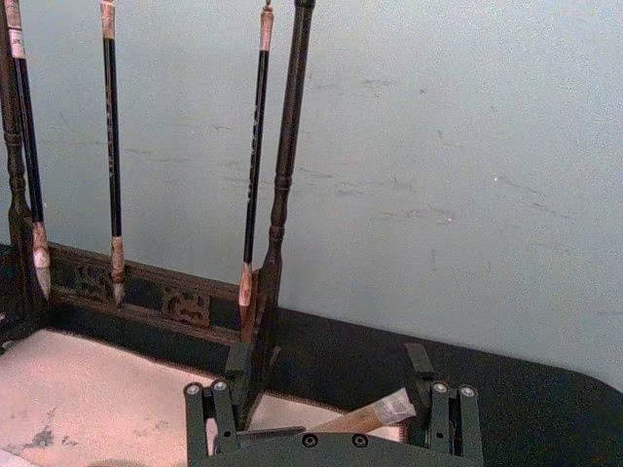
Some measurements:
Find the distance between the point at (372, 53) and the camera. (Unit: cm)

39.3cm

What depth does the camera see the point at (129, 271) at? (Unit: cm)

34.2cm

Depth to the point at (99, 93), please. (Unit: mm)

476mm

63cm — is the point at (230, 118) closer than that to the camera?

yes

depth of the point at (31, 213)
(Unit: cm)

33.7cm

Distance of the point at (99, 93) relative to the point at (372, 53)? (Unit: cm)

33.8cm

